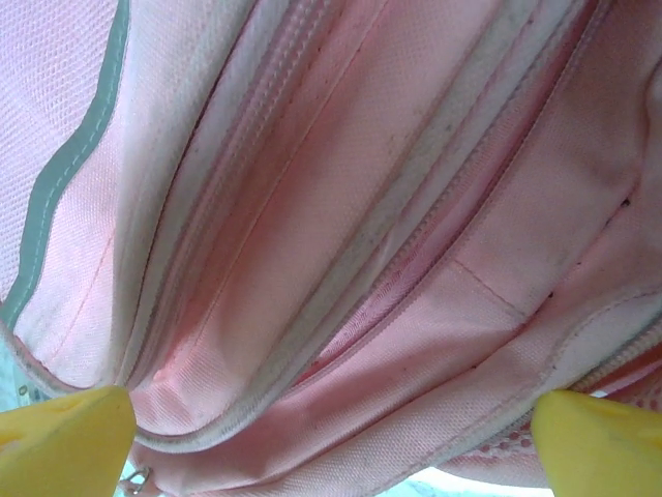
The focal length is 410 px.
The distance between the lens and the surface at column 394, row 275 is 0.092 m.
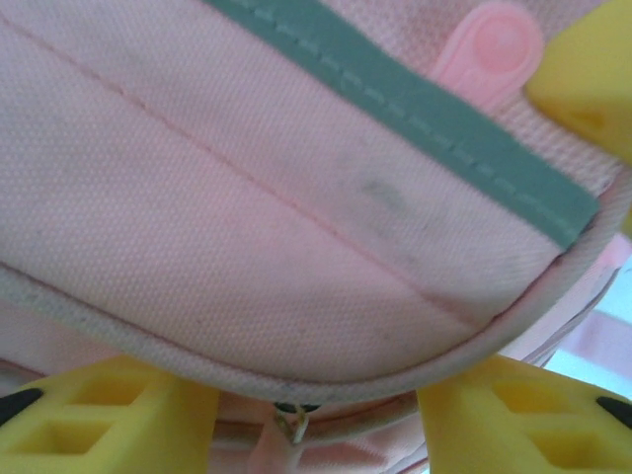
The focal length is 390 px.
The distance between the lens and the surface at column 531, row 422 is 0.059 m.
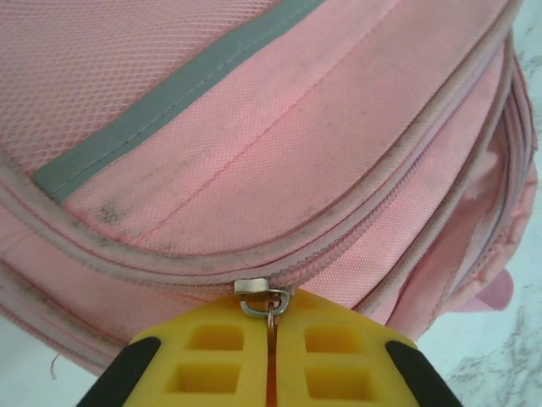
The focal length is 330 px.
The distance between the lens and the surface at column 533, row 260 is 0.243 m.
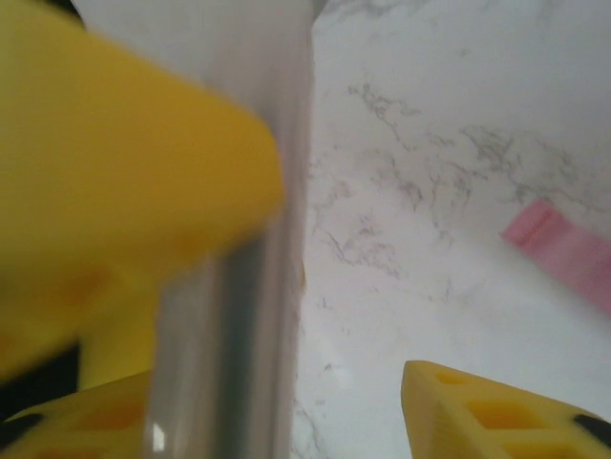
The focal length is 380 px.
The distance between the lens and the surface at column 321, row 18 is 0.442 m.
